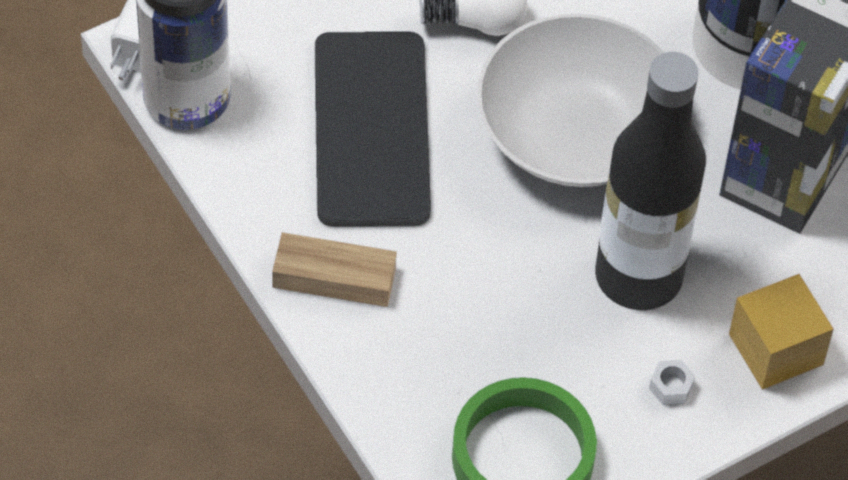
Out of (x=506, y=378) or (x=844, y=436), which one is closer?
(x=506, y=378)

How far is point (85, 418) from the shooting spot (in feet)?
9.703

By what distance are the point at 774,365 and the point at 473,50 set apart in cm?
33.1

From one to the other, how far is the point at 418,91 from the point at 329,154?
0.081 m

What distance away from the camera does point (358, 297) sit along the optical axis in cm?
206.8

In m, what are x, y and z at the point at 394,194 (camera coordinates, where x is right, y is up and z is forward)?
(-0.020, 0.031, 2.110)

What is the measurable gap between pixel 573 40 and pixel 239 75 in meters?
0.233

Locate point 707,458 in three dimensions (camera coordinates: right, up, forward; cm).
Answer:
(18.3, -14.1, 201.8)

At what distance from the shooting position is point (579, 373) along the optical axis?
80.69 inches

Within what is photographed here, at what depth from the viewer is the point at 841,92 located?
78.55 inches

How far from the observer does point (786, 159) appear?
205.5cm

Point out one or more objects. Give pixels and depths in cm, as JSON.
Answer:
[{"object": "block", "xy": [334, 269], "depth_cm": 206.2}, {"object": "nut", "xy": [673, 371], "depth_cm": 204.5}]

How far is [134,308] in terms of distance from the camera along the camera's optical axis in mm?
3025

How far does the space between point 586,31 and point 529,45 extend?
41mm

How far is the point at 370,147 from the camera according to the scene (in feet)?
6.989

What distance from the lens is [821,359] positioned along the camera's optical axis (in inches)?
80.71

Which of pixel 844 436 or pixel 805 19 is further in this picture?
pixel 844 436

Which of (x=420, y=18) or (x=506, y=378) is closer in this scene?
(x=506, y=378)
